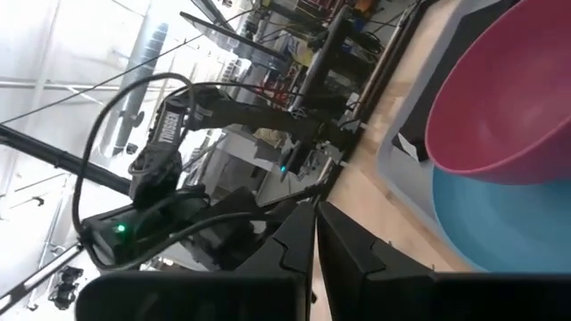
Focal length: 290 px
The distance from the camera to the point at x=97, y=236 is 1 ft.
Measured from the camera, the farther of the point at x=129, y=261 and the point at x=30, y=114 is the point at x=30, y=114.
Between the point at x=58, y=220 and the point at x=38, y=24, the greater distance from the camera belongs to the point at x=58, y=220.
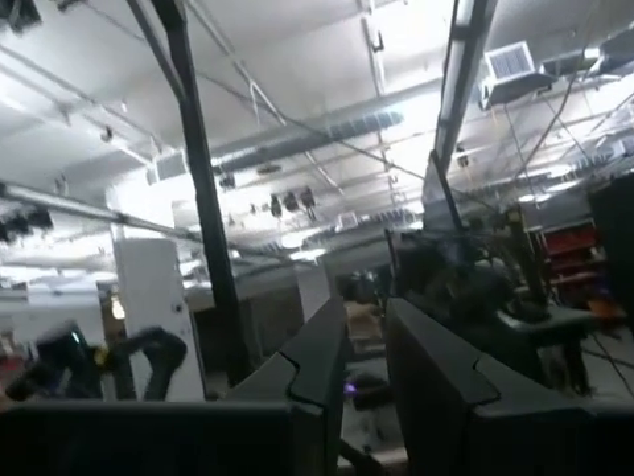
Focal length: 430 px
The distance from the camera to the point at x=99, y=98 is 11 ft.
Measured from the camera, the farther of the point at x=233, y=337 and the point at x=414, y=35 is the point at x=414, y=35.
Between the point at x=608, y=144 and the point at x=209, y=267, the greater distance from the camera belongs to the point at x=608, y=144.
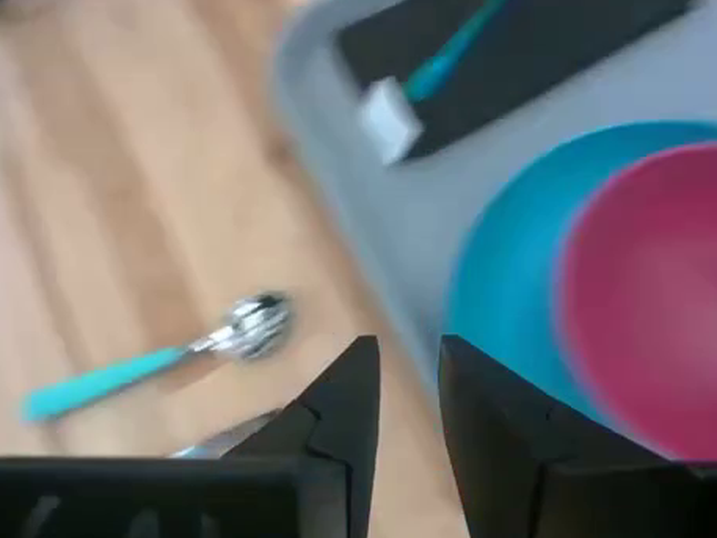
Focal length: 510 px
The distance from the camera to the point at x=501, y=303 is 1 ft.
Measured from the camera, the farther of the point at x=85, y=5 and the point at x=425, y=289 is the point at x=85, y=5.
Between the point at x=378, y=193 and the point at x=474, y=229, the greater distance from the camera belongs to the point at x=378, y=193.
